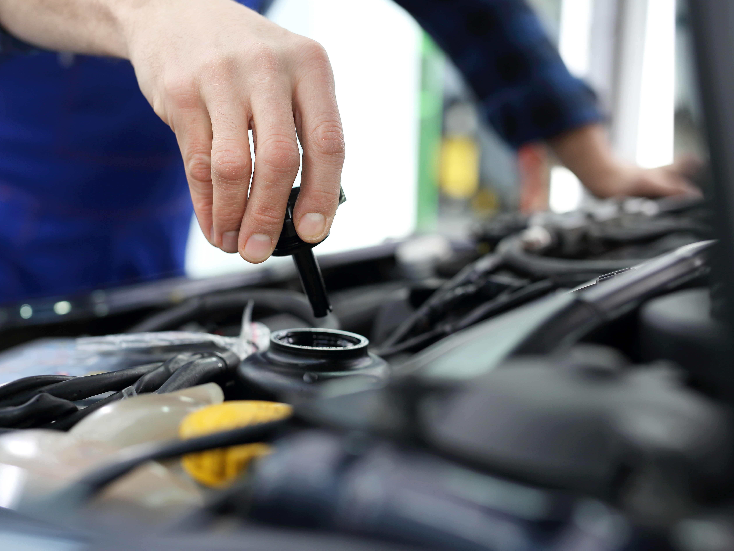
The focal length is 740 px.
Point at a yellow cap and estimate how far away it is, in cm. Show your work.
Location: (223, 421)
Endpoints: (188, 473), (269, 401)
Apparent span = sqrt((269 - 188)^2 + (473 - 401)^2) = 108 px
Real span: about 6.7 cm
Depth = focal length * real span / apparent span = 740 * 6.7 / 108 = 45.9 cm
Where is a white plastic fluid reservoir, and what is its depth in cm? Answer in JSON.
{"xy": [91, 451], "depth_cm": 47.2}
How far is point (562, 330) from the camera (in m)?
0.467
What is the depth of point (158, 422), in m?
0.497
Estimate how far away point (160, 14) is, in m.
0.668
